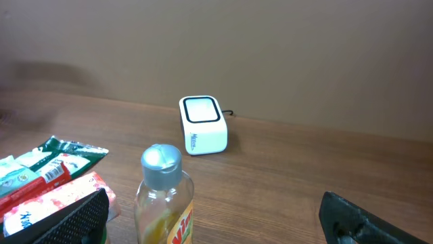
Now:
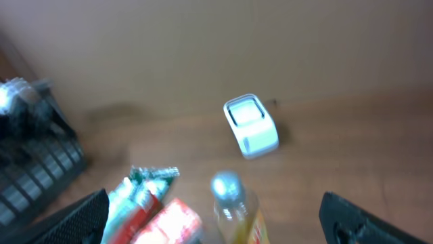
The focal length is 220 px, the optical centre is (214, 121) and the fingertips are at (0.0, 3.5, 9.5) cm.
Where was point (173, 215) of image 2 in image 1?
[81, 185]
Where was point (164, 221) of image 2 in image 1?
[66, 193]
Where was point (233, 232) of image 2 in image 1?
[153, 221]
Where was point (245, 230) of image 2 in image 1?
[168, 223]
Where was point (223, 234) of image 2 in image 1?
[140, 223]
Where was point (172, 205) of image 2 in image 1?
[85, 176]
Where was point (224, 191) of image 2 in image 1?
[157, 161]
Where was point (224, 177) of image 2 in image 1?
[162, 148]
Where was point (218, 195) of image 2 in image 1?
[148, 165]
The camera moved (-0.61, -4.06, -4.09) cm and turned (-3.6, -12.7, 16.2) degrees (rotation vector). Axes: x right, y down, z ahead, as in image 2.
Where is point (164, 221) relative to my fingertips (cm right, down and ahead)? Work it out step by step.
Match in image 1: (66, 193)
Lens distortion: small
Corrected for the turn = (66, 193) rotated by (3.6, 12.7, -16.2) degrees = (150, 199)
Shift in y = 199 - 221 = -22 px
Pixels from centre = 199 - 121 = 78 px
Depth = (focal length * move down - pixels from centre * move ahead) / shift = (220 * (-4.06) - 78 * (-4.09)) / (-22) = (-893.2 - (-319.02)) / (-22) = -574.18 / (-22) = 26.1 cm
Right of the camera = (x - centre x) * depth / focal length = (164 - 214) * 26.1 / 220 = -5.9 cm
Down from the camera = (y - centre y) * depth / focal length = (221 - 121) * 26.1 / 220 = 11.9 cm
From the fingertips = (right, down, depth) - fingertips = (-5.9, 11.9, 26.1) - (0.0, 3.5, 9.5) = (-5.9, 8.4, 16.6) cm
Would closing now pinch that exact spot? no
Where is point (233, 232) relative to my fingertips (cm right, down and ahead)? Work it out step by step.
Match in image 1: (153, 221)
Lens distortion: small
Corrected for the turn = (153, 221) rotated by (3.6, 12.7, -16.2) degrees = (230, 209)
Shift in y = 209 - 232 = -23 px
Pixels from centre = 209 - 121 = 88 px
Depth = (focal length * move down - pixels from centre * move ahead) / shift = (220 * (-4.06) - 88 * (-4.09)) / (-23) = (-893.2 - (-359.92)) / (-23) = -533.28 / (-23) = 23.2 cm
Right of the camera = (x - centre x) * depth / focal length = (233 - 214) * 23.2 / 220 = 2.0 cm
Down from the camera = (y - centre y) * depth / focal length = (232 - 121) * 23.2 / 220 = 11.7 cm
From the fingertips = (right, down, depth) - fingertips = (2.0, 11.7, 23.2) - (0.0, 3.5, 9.5) = (2.0, 8.2, 13.7) cm
Would closing now pinch that exact spot? no
